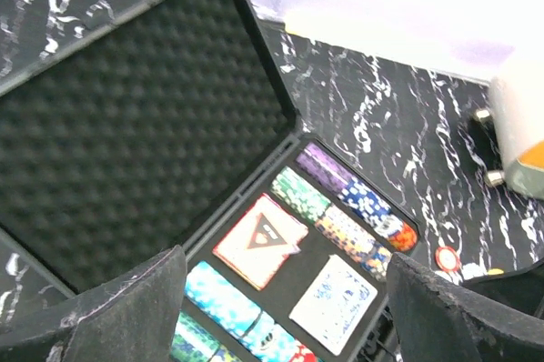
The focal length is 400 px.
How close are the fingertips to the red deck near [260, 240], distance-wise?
roughly 27.5 centimetres
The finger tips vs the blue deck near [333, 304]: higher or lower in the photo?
higher
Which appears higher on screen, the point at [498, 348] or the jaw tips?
the jaw tips
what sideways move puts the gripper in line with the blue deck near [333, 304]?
5.0 centimetres to the right
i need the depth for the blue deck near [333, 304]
roughly 43.0 centimetres
